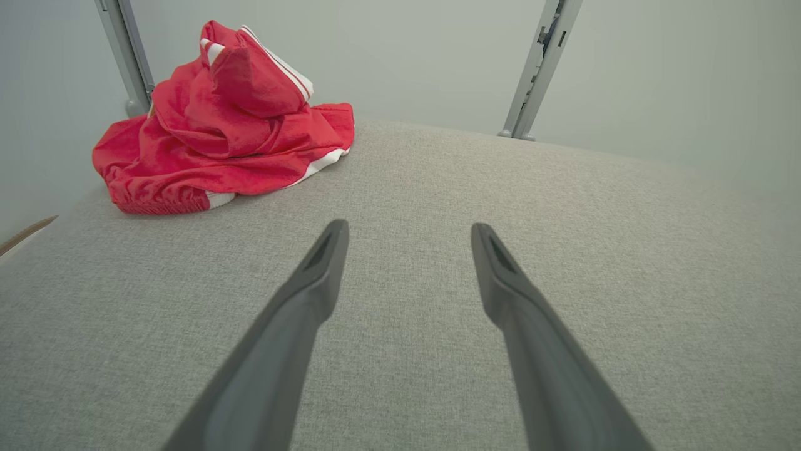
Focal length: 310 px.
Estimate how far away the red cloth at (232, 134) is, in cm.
28.6
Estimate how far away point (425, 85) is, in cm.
80.2
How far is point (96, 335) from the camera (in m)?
0.186
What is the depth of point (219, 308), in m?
0.208
